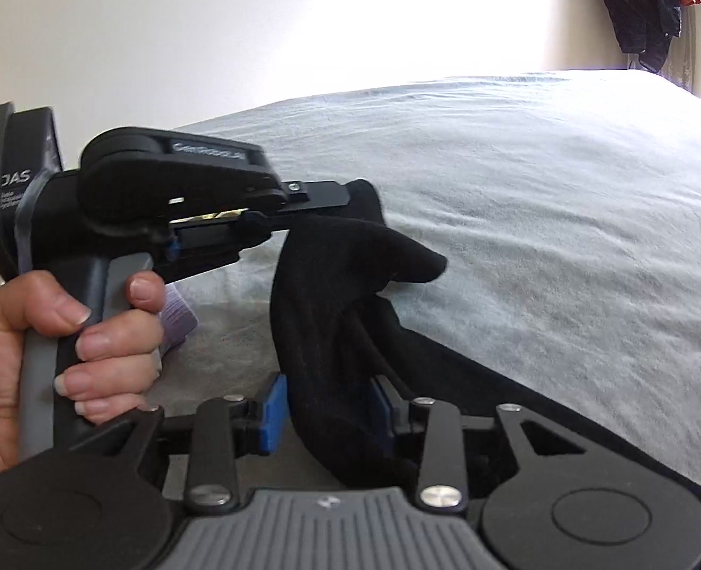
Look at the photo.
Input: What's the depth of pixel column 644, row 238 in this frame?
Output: ~10.5 inches.
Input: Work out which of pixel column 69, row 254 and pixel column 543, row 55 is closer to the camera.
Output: Pixel column 69, row 254.
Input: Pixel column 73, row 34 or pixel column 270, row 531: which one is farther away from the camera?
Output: Pixel column 73, row 34.
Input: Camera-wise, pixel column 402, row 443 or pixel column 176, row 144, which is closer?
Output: Pixel column 402, row 443.
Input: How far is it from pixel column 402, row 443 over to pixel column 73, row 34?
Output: ~54.8 inches.
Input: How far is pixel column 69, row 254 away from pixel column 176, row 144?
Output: ~2.5 inches.
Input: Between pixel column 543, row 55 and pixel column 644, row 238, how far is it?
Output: ~70.2 inches.
